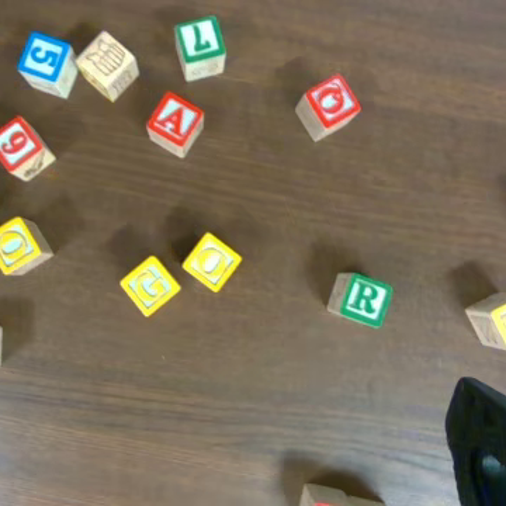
For a straight-on approach to the cube @ 176,120, what lateral and vertical repositioning does the gripper need first in cm?
Left 1.2 centimeters; up 1.6 centimeters
How far are the fingers' ends from the yellow block @ 152,287 in cm?
21.9 centimeters
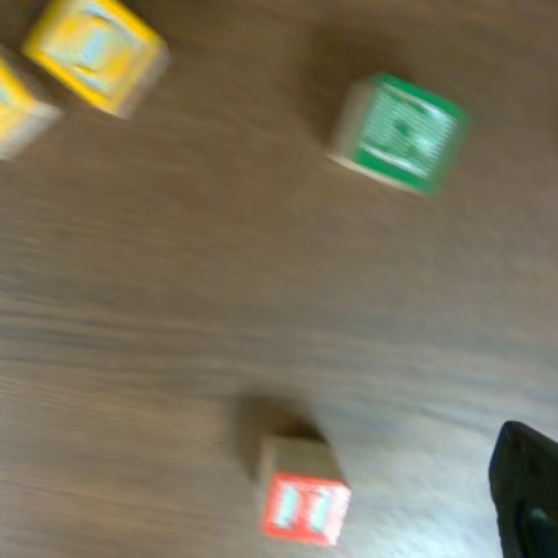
For a straight-on approach to the cube @ 398,132, what lateral and vertical repositioning does the gripper need first in cm?
Right 6.3 centimeters; up 4.2 centimeters
